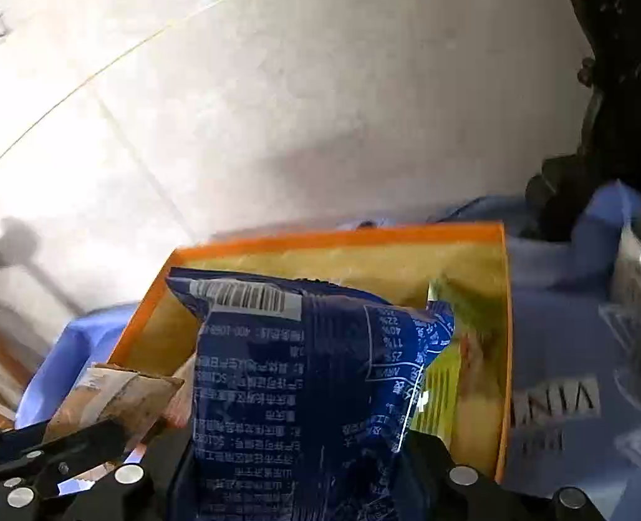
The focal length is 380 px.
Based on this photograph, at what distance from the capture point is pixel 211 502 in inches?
3.12

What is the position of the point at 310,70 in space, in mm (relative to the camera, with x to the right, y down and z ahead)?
(-7, -174, 322)

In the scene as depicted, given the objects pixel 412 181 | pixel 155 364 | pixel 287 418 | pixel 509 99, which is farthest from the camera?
pixel 412 181

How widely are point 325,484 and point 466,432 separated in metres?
0.154

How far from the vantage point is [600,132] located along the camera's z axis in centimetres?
25.0

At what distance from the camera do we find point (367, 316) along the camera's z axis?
9.4 centimetres

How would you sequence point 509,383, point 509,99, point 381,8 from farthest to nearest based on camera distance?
point 509,99
point 381,8
point 509,383

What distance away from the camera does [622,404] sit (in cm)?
22.7

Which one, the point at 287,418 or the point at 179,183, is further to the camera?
the point at 179,183

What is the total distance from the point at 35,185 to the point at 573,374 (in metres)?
0.621

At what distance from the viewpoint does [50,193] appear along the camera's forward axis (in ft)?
1.315

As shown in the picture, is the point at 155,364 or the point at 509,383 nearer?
the point at 509,383

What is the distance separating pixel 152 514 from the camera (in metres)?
0.059

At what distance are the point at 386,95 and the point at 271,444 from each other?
1.088 ft

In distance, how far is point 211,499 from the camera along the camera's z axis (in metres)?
0.079

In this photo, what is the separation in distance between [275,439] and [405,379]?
35mm

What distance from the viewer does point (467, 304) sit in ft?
1.016

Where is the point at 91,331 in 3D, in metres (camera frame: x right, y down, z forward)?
(-0.369, 0.107, 0.533)

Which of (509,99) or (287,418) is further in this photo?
(509,99)

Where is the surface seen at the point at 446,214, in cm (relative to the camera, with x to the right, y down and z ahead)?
(14.3, -5.4, 42.3)

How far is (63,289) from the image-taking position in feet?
1.726

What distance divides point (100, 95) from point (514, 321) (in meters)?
0.460

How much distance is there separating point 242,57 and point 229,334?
1.014 feet
